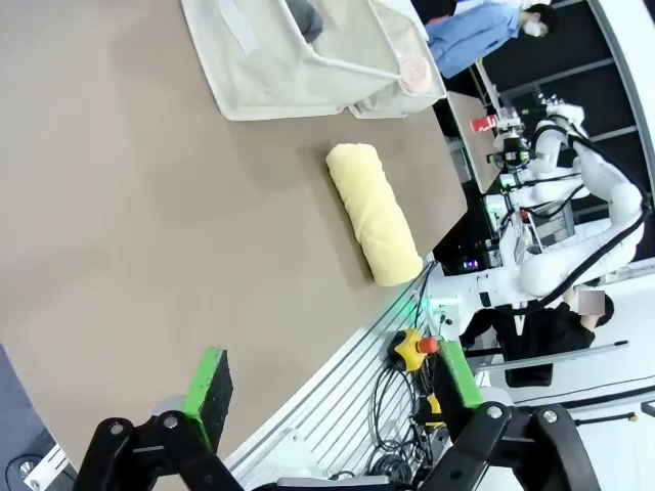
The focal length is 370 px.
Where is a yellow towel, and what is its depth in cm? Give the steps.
Location: (374, 213)
Opposite edges: (345, 143), (403, 282)
Apparent span = sqrt((403 - 345)^2 + (282 - 143)^2) = 151 px
Actual span ≈ 21.8 cm
Depth = focal length * actual span / apparent span = 370 * 21.8 / 151 = 53.4 cm
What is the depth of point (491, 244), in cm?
196.3
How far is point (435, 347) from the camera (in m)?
0.822
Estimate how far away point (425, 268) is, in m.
1.073
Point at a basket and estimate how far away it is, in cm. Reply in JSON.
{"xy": [297, 61], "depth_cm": 34.5}
